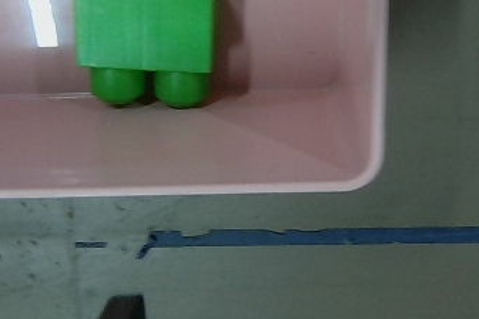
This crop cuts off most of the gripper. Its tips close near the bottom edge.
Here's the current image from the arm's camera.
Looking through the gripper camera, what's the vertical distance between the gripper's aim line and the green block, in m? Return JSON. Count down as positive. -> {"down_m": -0.060}
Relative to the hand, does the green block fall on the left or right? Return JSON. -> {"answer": "left"}
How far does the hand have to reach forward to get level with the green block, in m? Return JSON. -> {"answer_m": 0.156}
